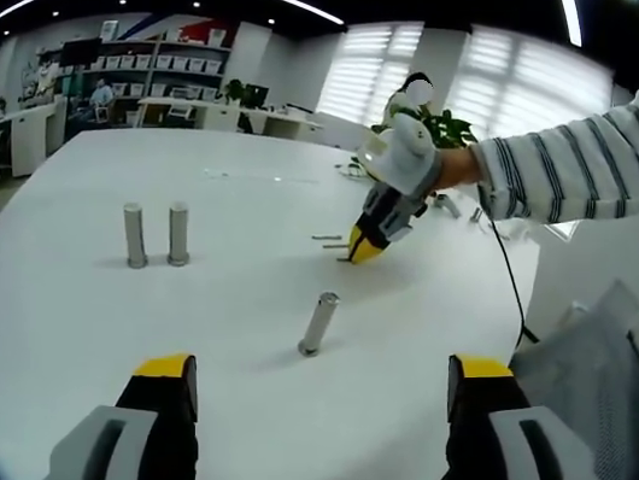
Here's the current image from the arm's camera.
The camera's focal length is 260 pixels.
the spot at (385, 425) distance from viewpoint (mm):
156
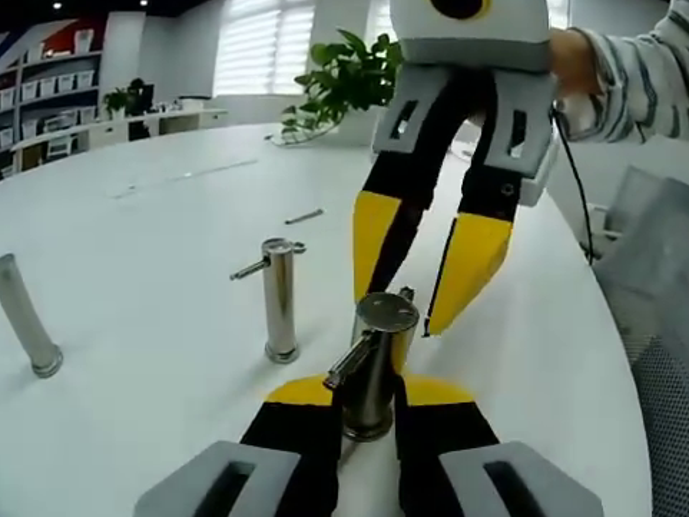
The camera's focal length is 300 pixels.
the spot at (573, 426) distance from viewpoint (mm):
108
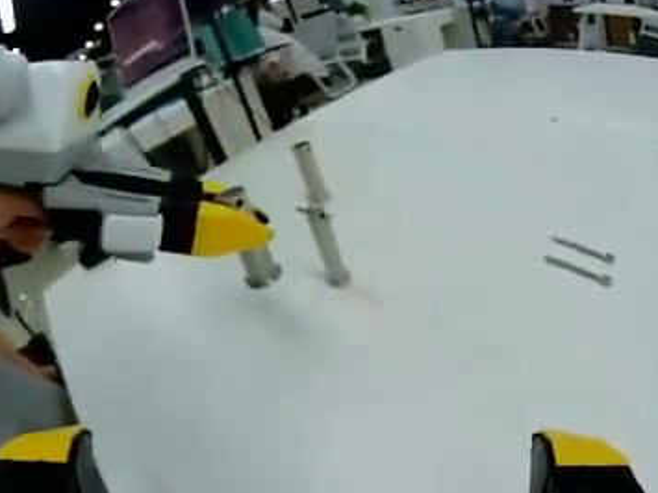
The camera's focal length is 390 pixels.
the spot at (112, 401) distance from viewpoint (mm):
245
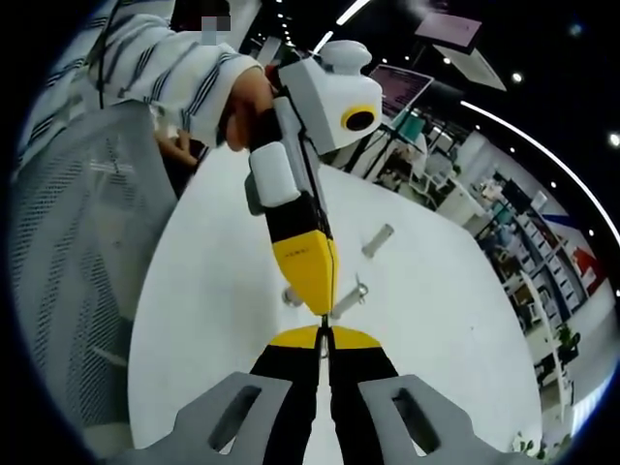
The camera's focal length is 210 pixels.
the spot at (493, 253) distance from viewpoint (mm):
2943
